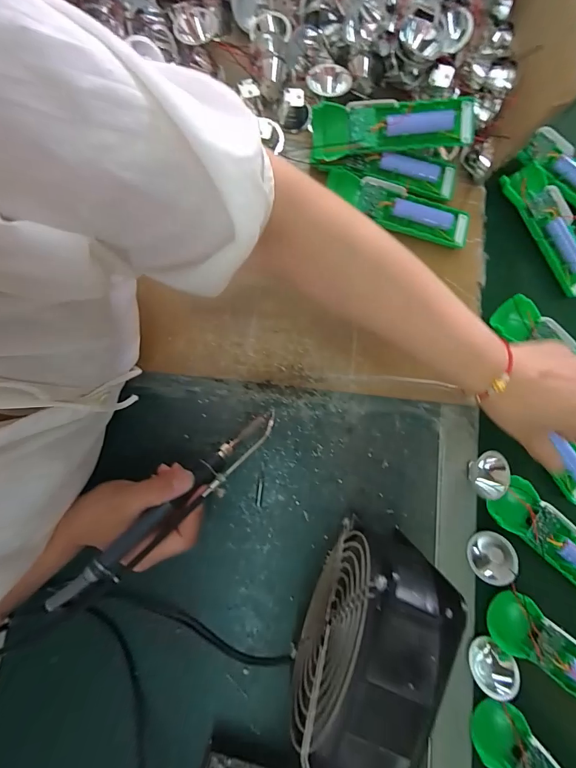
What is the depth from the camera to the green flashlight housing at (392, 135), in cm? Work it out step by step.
Edge pixels: (311, 134), (475, 127)
Actual size across the view: about 16.9 cm
Size in the image = sqrt((475 - 311)^2 + (134 - 127)^2) = 164 px
Focal length: about 360 px
Distance = focal length * actual size / size in the image = 360 * 16.9 / 164 = 37.1 cm
